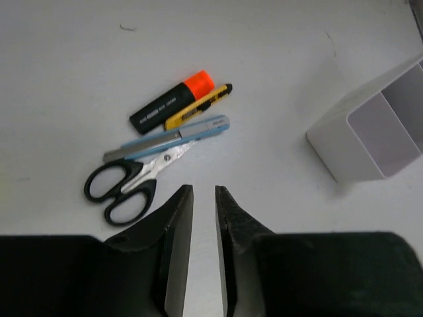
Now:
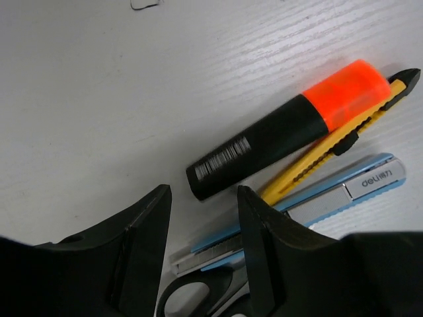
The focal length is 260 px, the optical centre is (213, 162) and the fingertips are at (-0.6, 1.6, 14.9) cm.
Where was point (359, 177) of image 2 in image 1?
[211, 121]
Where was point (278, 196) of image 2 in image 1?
[174, 123]
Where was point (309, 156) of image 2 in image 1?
[187, 108]
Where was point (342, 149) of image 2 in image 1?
[204, 108]
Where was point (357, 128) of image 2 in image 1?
[209, 101]
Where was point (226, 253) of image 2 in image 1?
[143, 149]
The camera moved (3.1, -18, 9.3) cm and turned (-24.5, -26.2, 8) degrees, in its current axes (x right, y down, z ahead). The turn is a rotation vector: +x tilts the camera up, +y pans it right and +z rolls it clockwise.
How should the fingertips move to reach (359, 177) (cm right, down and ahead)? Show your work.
In image 1: (211, 121)
Lens distortion: small
Without the rotation = (211, 121) rotated by (24.5, 26.2, -8) degrees = (335, -35)
Parallax in y = -35 - 177 = -212 px
Pixels from centre = -35 - 162 = -197 px
Depth = (focal length · move down - pixels from centre · move ahead) / parallax = (260 · (-18) - (-197) · 9.3) / (-212) = (-4680 - (-1832.1)) / (-212) = -2847.9 / (-212) = 13.4 cm
Right of the camera = (x - centre x) · depth / focal length = (359 - 213) · 13.4 / 260 = 7.5 cm
Down from the camera = (y - centre y) · depth / focal length = (177 - 162) · 13.4 / 260 = 0.8 cm
From the fingertips = (right, down, depth) - fingertips = (7.5, 0.8, 13.4) - (-0.6, 1.6, 14.9) = (8.1, -0.8, -1.5) cm
Between the fingers? no
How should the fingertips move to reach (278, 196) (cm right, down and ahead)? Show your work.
In image 1: (174, 123)
Lens distortion: small
Without the rotation = (174, 123) rotated by (24.5, 26.2, -8) degrees = (286, -15)
Parallax in y = -15 - 196 = -211 px
Pixels from centre = -15 - 162 = -177 px
Depth = (focal length · move down - pixels from centre · move ahead) / parallax = (260 · (-18) - (-177) · 9.3) / (-211) = (-4680 - (-1646.1)) / (-211) = -3033.9 / (-211) = 14.4 cm
Right of the camera = (x - centre x) · depth / focal length = (278 - 213) · 14.4 / 260 = 3.6 cm
Down from the camera = (y - centre y) · depth / focal length = (196 - 162) · 14.4 / 260 = 1.9 cm
From the fingertips = (right, down, depth) - fingertips = (3.6, 1.9, 14.4) - (-0.6, 1.6, 14.9) = (4.2, 0.3, -0.5) cm
Between the fingers? maybe
